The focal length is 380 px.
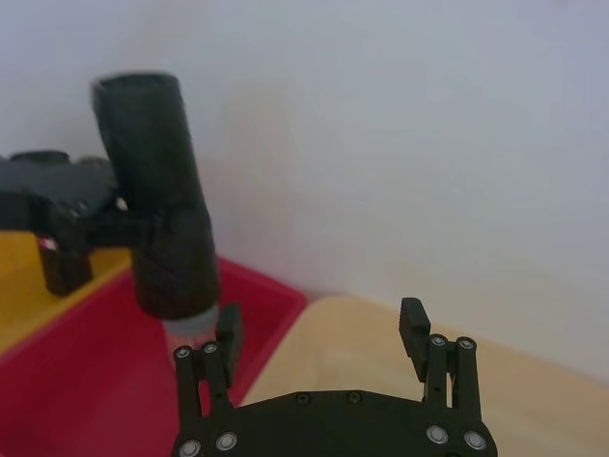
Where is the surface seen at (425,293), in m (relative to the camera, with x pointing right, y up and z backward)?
(0.111, -0.059, -0.348)

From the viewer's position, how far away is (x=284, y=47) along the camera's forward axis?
0.980 ft

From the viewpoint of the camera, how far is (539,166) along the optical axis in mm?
260

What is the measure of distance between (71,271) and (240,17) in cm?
30.5

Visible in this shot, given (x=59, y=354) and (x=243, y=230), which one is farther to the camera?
(x=243, y=230)

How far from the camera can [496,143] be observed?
0.868ft

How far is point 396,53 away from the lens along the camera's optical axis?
0.267 m

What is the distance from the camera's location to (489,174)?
27.7cm

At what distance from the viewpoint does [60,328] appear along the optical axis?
309 millimetres

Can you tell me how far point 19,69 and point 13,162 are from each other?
28.5 centimetres

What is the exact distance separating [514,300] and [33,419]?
16.02 inches

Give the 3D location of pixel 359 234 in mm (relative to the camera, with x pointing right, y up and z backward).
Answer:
(50, -5, -348)

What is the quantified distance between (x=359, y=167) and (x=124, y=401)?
0.933 ft

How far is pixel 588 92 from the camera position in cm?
23.3

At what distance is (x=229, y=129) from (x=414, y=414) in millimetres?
305

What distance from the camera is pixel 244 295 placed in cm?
39.0

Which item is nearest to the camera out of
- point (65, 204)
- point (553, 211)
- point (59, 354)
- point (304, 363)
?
point (65, 204)

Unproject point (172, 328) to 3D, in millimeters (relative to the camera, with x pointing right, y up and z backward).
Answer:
(-108, -82, -309)

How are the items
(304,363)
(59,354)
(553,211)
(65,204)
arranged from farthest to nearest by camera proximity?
(304,363)
(59,354)
(553,211)
(65,204)

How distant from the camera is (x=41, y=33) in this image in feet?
1.269

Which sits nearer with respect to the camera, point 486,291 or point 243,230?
point 486,291

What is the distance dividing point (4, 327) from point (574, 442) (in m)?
0.546

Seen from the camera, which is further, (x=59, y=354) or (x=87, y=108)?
(x=87, y=108)
